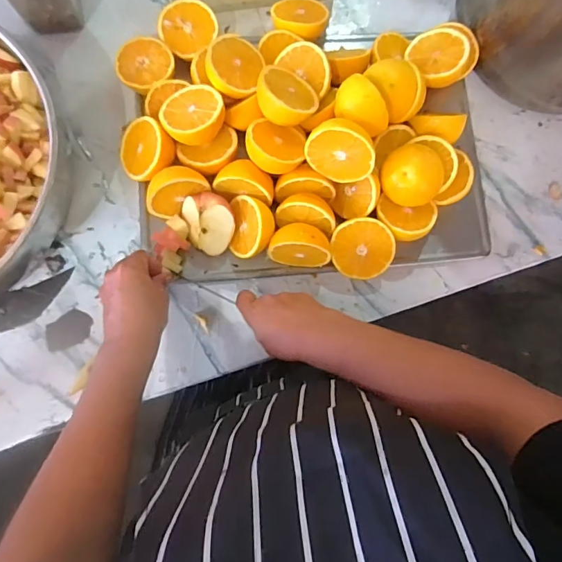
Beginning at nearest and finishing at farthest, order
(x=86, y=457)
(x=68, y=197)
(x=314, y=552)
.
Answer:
(x=314, y=552) → (x=86, y=457) → (x=68, y=197)

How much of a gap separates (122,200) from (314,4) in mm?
361

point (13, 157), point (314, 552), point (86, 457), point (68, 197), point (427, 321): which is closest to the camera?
point (314, 552)

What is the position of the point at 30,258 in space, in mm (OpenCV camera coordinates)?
(-298, -28, 547)

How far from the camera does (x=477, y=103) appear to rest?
61.8 centimetres

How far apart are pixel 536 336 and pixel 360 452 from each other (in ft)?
4.188

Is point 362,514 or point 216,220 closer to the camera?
point 362,514

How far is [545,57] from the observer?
0.529 m

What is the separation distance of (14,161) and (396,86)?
0.436 meters

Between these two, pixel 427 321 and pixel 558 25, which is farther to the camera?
pixel 427 321

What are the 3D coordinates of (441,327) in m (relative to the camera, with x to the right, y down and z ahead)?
(0.456, 0.130, 1.272)

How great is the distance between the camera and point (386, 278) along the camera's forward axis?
58.5 cm

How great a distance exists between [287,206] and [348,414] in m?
0.308

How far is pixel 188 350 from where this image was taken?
0.567 m

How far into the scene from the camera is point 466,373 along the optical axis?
0.335 metres

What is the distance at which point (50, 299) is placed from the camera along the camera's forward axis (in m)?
0.575

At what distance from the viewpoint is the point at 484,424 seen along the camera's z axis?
306 millimetres

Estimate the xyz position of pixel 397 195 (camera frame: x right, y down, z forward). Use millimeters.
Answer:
(140, -104, 527)

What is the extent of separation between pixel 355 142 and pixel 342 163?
0.036 m

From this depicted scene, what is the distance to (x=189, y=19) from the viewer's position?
553 millimetres

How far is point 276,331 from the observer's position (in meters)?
0.469

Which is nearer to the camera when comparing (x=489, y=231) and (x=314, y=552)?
(x=314, y=552)

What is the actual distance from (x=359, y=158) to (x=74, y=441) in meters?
0.383
